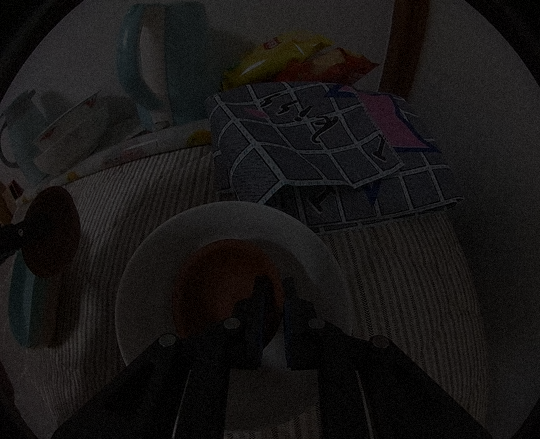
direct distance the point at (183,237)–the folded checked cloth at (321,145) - 14.7 cm
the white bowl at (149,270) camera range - 10.3 cm
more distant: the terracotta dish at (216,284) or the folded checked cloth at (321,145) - the folded checked cloth
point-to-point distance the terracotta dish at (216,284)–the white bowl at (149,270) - 4.2 cm
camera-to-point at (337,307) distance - 9.4 cm
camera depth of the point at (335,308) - 9.4 cm
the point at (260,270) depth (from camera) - 11.8 cm
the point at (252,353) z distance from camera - 6.6 cm
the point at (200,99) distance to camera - 23.7 cm
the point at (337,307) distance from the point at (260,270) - 4.8 cm
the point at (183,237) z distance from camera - 11.6 cm
